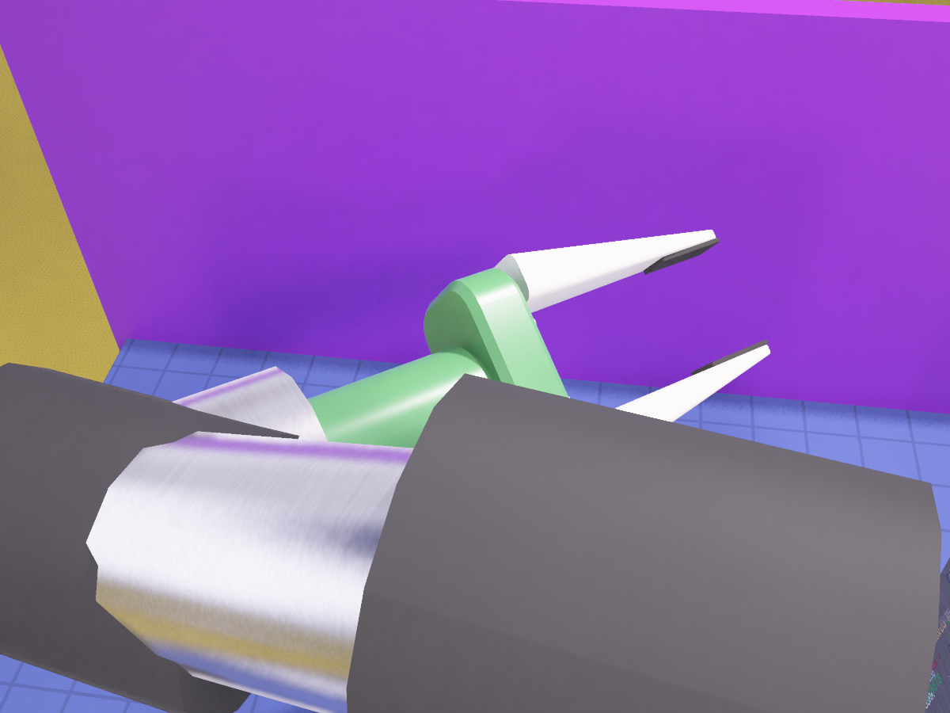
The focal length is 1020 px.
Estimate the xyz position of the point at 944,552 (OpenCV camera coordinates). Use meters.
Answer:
(0.330, 0.138, 0.720)

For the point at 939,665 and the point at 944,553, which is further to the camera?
the point at 944,553

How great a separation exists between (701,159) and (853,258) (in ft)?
0.445

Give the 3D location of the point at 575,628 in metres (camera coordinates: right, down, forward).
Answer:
(0.019, 0.052, 0.198)

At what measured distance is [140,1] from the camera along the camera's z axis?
65.0 centimetres

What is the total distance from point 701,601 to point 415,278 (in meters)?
0.608

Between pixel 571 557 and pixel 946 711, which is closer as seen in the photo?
pixel 571 557

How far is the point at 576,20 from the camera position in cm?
61.6

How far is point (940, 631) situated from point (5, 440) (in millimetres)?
443

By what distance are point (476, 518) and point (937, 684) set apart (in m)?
0.417

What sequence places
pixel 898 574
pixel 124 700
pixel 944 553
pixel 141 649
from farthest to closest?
pixel 944 553, pixel 124 700, pixel 141 649, pixel 898 574

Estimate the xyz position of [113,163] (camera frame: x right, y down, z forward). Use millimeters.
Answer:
(-264, -141, 749)

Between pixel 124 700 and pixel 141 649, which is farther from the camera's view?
pixel 124 700

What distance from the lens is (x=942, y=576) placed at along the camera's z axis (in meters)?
0.509

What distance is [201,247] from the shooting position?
0.797 m

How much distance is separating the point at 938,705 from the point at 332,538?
1.335ft

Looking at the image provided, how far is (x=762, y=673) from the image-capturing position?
190 mm

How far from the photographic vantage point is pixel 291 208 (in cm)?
75.5

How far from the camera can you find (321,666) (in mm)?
254

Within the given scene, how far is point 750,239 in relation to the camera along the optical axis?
71.4 cm

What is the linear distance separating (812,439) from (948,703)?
300 millimetres

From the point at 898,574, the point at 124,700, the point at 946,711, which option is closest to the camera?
the point at 898,574

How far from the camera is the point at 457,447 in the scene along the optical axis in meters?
0.219
